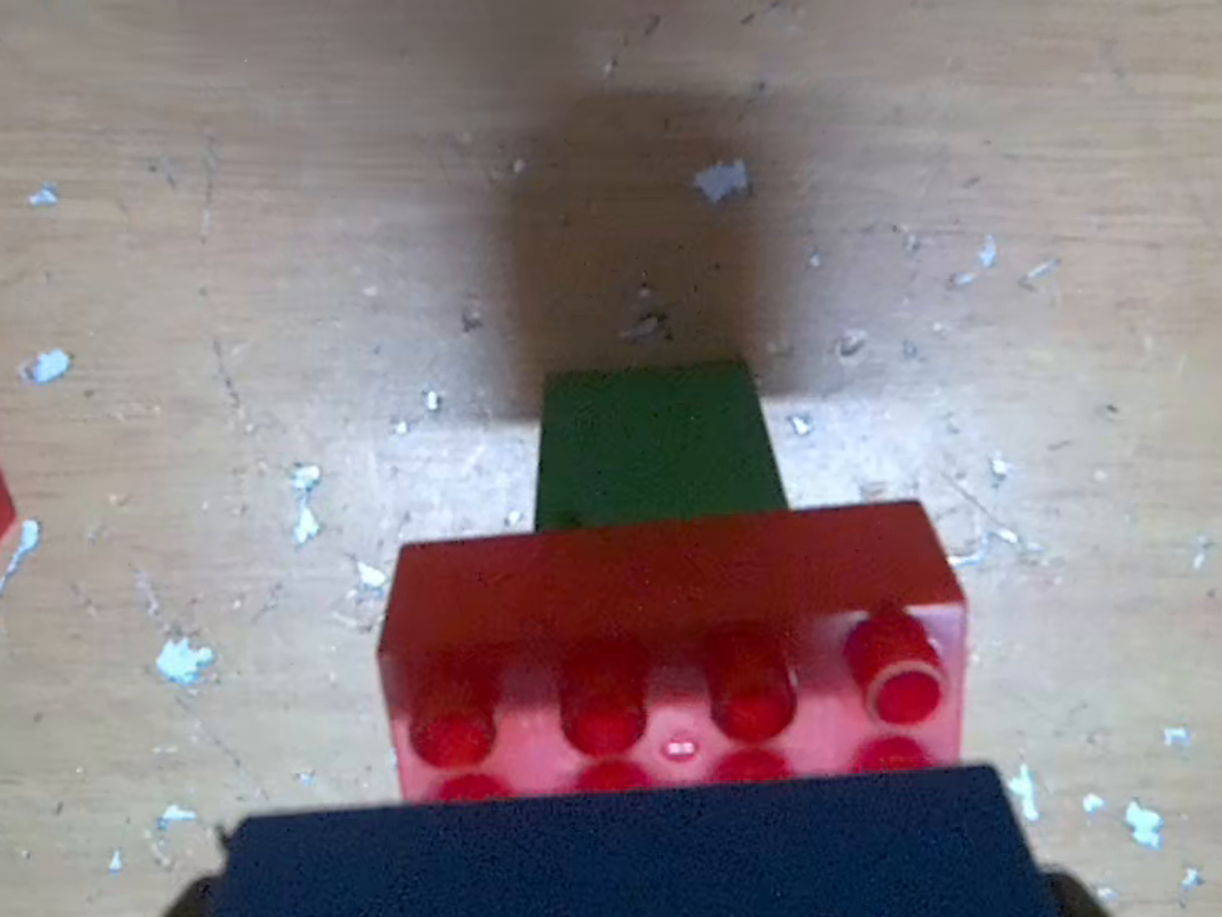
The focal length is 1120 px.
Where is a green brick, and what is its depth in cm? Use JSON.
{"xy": [651, 440], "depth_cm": 15.4}
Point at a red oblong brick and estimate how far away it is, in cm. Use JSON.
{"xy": [676, 648], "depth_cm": 11.5}
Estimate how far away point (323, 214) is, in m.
0.159
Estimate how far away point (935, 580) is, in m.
0.118
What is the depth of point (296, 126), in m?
0.154
